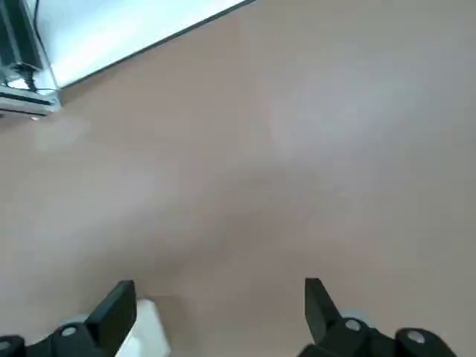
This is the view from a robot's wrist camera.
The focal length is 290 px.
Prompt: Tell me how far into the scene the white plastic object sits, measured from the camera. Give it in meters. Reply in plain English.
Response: Maybe 0.583 m.

